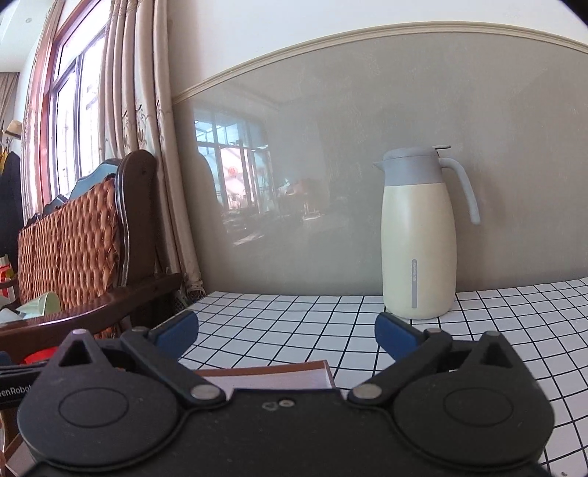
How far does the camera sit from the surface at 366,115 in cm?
48.6 centimeters.

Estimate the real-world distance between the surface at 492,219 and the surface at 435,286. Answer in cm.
21.6 centimeters.

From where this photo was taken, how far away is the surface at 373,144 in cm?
49.7 centimeters.

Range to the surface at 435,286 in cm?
37.9 centimeters.

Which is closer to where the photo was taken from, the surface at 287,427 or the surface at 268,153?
The surface at 287,427.

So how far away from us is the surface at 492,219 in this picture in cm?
42.8 centimeters.

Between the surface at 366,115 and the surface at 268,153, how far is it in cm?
23.2 centimeters.

